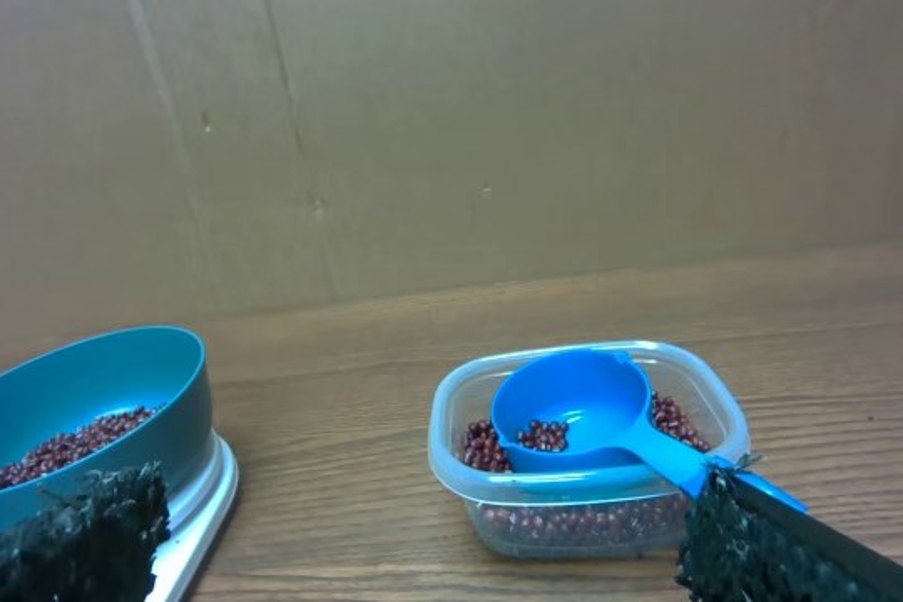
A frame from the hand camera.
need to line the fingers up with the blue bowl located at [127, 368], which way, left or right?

Looks like left.

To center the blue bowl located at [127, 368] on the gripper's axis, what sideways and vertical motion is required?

Move the gripper 23.0 centimeters left and 14.4 centimeters down.

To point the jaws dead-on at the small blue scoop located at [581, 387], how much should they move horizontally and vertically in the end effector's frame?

It's 9.0 centimeters right and 11.9 centimeters down.

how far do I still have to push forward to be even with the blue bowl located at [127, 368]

Something like 27.1 centimeters.

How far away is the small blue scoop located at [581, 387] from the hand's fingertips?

roughly 26.0 centimeters

